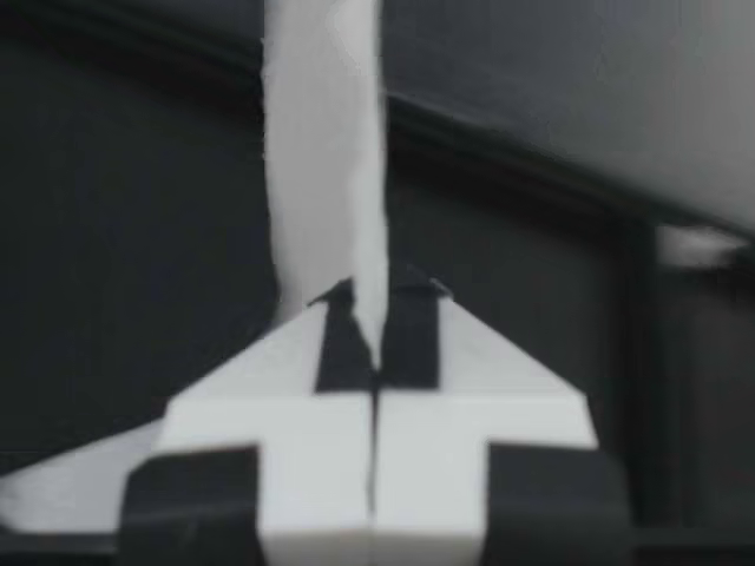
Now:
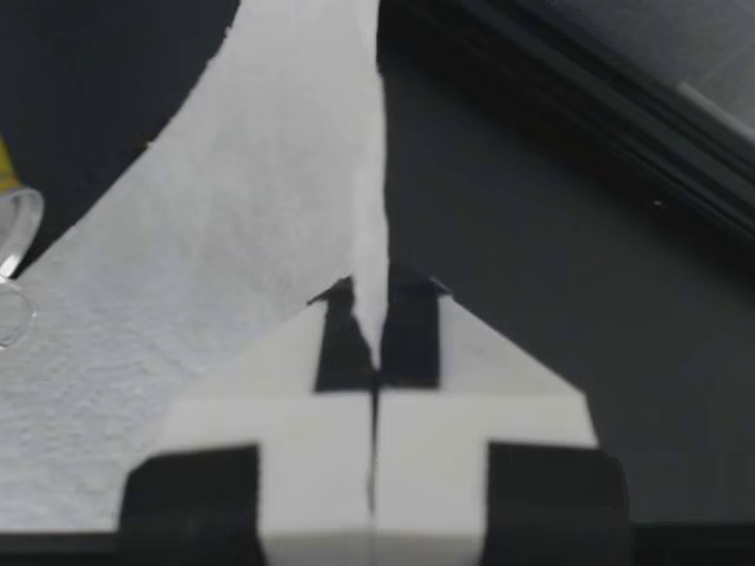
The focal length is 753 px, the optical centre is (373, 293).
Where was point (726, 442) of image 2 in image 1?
[438, 256]
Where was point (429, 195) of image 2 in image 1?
[206, 153]
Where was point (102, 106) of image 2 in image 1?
out of view
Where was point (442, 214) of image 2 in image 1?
[216, 161]
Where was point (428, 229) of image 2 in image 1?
[208, 170]
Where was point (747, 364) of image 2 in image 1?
[445, 215]
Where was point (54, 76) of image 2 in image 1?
out of view
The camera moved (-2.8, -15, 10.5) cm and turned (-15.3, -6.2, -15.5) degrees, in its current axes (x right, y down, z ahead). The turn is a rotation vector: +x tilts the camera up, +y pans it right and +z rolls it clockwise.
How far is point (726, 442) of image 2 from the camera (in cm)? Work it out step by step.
Same point in image 1: (438, 256)
Lens distortion: small
With the camera's turn undone = (438, 256) rotated by (15.3, 6.2, 15.5) degrees = (562, 79)
Disparity in y = 79 - 442 = -363 px
Pixels from centre = 79 - 293 = -214 px
Depth = (focal length · move down - pixels from centre · move ahead) / disparity = (753 · (-15) - (-214) · 10.5) / (-363) = (-11295 - (-2247)) / (-363) = -9048 / (-363) = 24.9 cm
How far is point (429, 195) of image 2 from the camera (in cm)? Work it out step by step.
Same point in image 1: (206, 153)
Lens distortion: small
With the camera's turn undone = (206, 153) rotated by (15.3, 6.2, 15.5) degrees = (353, -98)
Disparity in y = -98 - 195 = -293 px
Pixels from centre = -98 - 293 = -391 px
Depth = (focal length · move down - pixels from centre · move ahead) / disparity = (753 · (-15) - (-391) · 10.5) / (-293) = (-11295 - (-4105.5)) / (-293) = -7189.5 / (-293) = 24.5 cm
